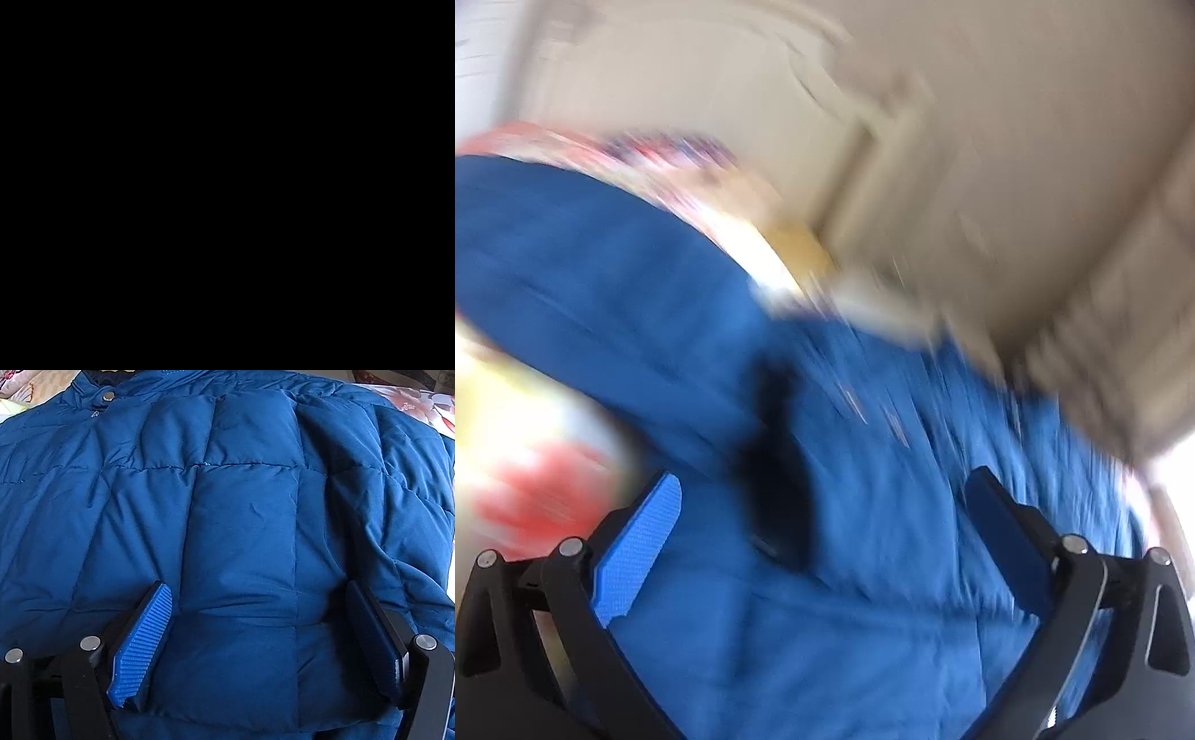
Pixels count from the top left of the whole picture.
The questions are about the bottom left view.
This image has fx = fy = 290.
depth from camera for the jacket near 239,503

13.1 centimeters

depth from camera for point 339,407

15.4 centimeters

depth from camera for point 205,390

20.0 centimeters

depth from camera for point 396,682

6.4 centimeters

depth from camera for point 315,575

11.4 centimeters

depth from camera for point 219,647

10.3 centimeters

